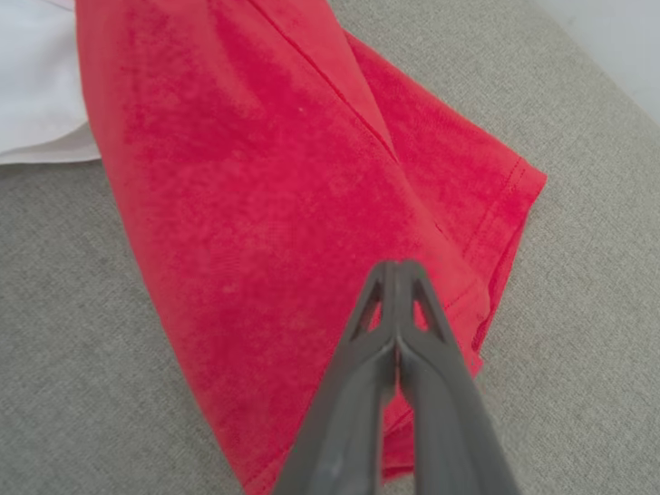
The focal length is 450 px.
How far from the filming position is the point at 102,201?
176 millimetres

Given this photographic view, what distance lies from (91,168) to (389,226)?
0.112 meters

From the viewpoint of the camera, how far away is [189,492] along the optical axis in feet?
0.516

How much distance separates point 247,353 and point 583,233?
17.7 centimetres

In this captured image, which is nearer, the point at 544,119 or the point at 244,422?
the point at 244,422

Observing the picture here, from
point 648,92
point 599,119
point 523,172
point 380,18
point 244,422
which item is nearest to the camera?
point 244,422

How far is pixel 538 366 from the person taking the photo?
187 millimetres

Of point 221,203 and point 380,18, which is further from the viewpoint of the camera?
point 380,18

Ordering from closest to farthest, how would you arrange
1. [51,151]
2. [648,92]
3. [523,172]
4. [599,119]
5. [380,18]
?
[51,151] < [523,172] < [380,18] < [599,119] < [648,92]

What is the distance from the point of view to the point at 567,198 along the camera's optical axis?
0.222m

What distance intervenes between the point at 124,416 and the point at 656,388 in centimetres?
23.1

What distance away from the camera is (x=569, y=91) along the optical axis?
25.8 cm

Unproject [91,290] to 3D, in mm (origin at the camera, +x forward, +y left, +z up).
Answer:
(168, 81, -14)

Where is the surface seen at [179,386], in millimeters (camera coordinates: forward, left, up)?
(165, 50, -47)

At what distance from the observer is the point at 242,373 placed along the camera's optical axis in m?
0.151

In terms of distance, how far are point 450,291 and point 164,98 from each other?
114mm

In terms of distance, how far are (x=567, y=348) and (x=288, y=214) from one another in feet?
0.464

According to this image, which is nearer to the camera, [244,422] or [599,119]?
[244,422]

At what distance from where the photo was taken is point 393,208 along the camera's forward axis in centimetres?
15.6

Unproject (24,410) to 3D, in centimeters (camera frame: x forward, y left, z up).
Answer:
(15.8, 9.6, -5.1)

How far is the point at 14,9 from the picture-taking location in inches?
6.70

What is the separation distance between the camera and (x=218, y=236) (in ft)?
0.506

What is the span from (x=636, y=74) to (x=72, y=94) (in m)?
0.464
